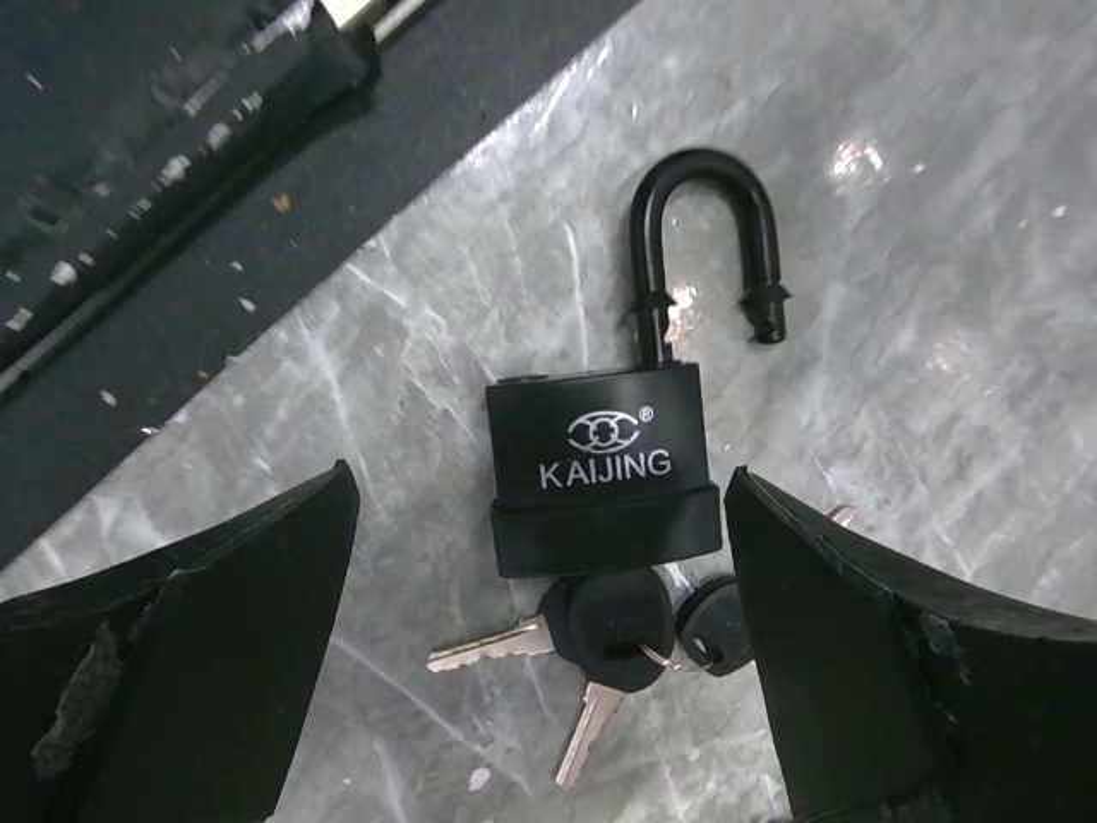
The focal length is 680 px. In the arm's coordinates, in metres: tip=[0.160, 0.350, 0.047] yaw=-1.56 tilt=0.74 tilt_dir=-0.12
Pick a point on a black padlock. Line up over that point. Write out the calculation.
Black padlock: pixel (604, 487)
Where the gripper would land: (533, 479)
Gap right in the picture ≈ 0.016 m
Gap up in the picture ≈ -0.002 m
Picture right, in the arm's axes = (cos(yaw), sin(yaw)) = (cos(-1.56), sin(-1.56)) = (0.011, -1.000)
Picture up, in the arm's axes = (-sin(yaw), cos(yaw)) = (1.000, 0.011)
Move = gap right * picture right + gap up * picture up = 0.016 * (0.011, -1.000) + (-0.002) * (1.000, 0.011) = (-0.002, -0.016) m
Target = tip + move = (0.160, 0.350) + (-0.002, -0.016) = (0.158, 0.334) m
Length of the move = sqrt((-0.002)^2 + (-0.016)^2) = 0.016 m
Already lined up (within 0.02 m)? 0.016 < 0.02, so yes
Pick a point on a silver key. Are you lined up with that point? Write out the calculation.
Silver key: pixel (600, 702)
Where the gripper would land: (533, 479)
Gap right in the picture ≈ 0.020 m
Gap up in the picture ≈ -0.074 m
Picture right, in the arm's axes = (cos(yaw), sin(yaw)) = (cos(-1.56), sin(-1.56)) = (0.011, -1.000)
Picture up, in the arm's axes = (-sin(yaw), cos(yaw)) = (1.000, 0.011)
Move = gap right * picture right + gap up * picture up = 0.020 * (0.011, -1.000) + (-0.074) * (1.000, 0.011) = (-0.074, -0.021) m
Target = tip + move = (0.160, 0.350) + (-0.074, -0.021) = (0.086, 0.329) m
Length of the move = sqrt((-0.074)^2 + (-0.021)^2) = 0.077 m
Lined up (within 0.02 m)? 0.077 >= 0.02, so no
